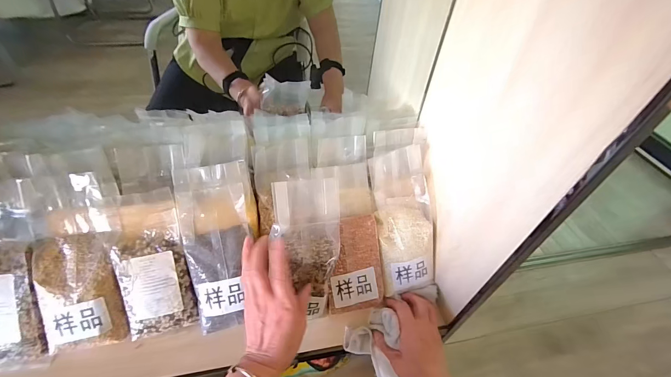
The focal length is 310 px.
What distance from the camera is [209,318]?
45.3 centimetres

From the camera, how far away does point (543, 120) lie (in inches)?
11.51

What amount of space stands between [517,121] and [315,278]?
1.039 feet

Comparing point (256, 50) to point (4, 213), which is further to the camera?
point (256, 50)

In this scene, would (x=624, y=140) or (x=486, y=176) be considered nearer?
(x=624, y=140)

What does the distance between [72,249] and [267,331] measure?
301mm

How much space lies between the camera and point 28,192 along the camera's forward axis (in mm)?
411

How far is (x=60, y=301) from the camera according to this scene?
0.417 meters

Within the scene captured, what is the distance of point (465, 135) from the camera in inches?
16.25

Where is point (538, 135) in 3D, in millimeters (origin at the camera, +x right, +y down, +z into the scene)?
(195, -51, 300)

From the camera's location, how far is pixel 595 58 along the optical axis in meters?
0.241

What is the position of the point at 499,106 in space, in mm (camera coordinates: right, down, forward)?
(182, -91, 347)

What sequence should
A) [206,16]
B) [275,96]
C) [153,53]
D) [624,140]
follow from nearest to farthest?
[624,140]
[275,96]
[206,16]
[153,53]

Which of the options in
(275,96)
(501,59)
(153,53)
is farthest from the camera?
(153,53)

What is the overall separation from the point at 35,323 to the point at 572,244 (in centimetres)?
170.7

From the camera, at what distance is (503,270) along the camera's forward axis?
0.366 m

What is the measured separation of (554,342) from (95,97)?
7.355 feet

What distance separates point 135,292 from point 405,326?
38.1cm

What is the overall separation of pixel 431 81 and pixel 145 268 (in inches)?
19.54

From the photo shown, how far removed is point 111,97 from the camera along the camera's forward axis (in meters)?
1.629

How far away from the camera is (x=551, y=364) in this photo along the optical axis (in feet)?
3.316

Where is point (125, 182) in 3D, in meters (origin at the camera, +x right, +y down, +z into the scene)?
(-0.315, -0.009, 0.468)

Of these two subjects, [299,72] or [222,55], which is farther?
[299,72]
